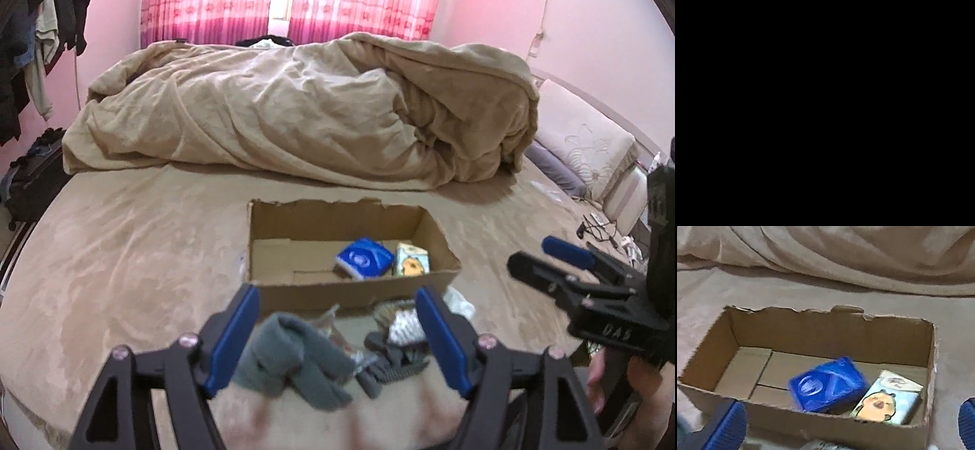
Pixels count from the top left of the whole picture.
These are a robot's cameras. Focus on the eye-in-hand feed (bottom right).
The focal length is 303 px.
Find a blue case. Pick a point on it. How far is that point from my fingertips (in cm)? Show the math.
Where the fingertips would meet: pixel (854, 400), depth ≈ 12.9 cm
Blue case: pixel (826, 384), depth ≈ 30.2 cm
Forward = object depth − fingertip depth = 30.2 − 12.9 = 17.3 cm
Right of the fingertips ≈ -2.7 cm
Down from the fingertips ≈ 3.2 cm
Total distance = √(forward² + right² + down²) = √(17.3² + (-2.7)² + 3.2²) = 17.8 cm
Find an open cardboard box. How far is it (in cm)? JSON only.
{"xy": [837, 428], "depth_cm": 23.8}
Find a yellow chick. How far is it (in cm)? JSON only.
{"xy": [889, 399], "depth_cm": 27.5}
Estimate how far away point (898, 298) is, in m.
0.45
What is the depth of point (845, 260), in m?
0.47
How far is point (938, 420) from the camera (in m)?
0.29
